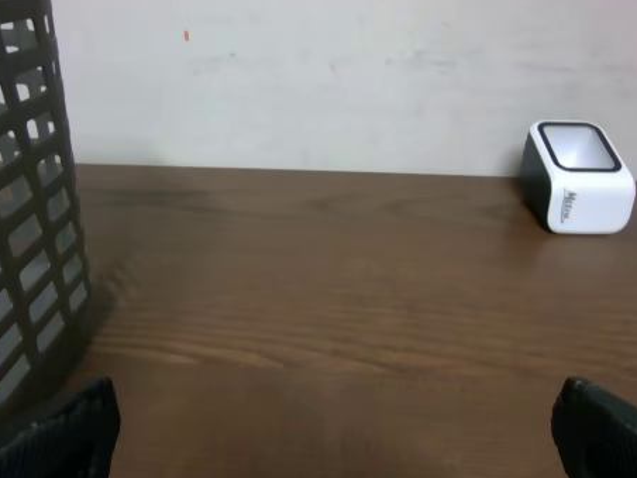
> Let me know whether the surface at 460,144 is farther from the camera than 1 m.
no
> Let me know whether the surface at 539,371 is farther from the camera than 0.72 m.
no
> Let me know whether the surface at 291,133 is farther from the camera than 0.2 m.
yes
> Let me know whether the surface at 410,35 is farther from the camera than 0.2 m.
yes
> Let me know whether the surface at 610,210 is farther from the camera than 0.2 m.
yes
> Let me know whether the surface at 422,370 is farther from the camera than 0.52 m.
no
